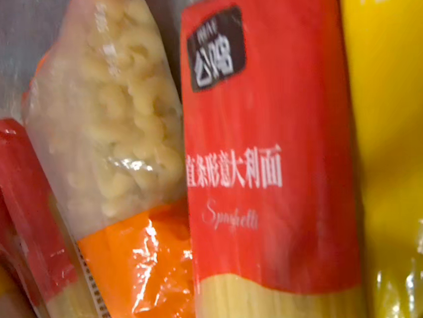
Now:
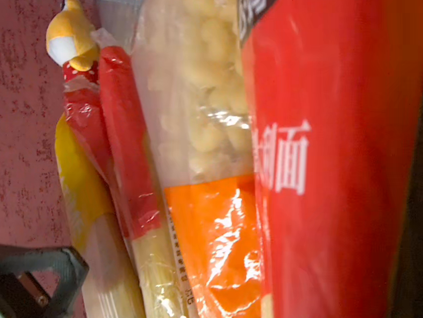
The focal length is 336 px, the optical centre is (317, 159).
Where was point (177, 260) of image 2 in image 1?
[99, 308]
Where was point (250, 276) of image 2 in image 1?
[171, 292]
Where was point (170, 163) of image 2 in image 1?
[81, 215]
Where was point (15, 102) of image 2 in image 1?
out of view
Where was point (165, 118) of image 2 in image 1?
[72, 175]
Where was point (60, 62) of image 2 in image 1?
out of view
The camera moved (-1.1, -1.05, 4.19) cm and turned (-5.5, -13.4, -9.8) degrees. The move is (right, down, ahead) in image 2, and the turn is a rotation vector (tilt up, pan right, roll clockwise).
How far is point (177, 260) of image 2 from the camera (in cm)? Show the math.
In image 1: (99, 308)
Lens distortion: small, but non-square pixels can throw off triangulation
Estimated depth ≈ 18.7 cm
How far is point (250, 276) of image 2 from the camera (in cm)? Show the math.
In image 1: (171, 292)
Lens distortion: small, but non-square pixels can throw off triangulation
Estimated depth ≈ 13.8 cm
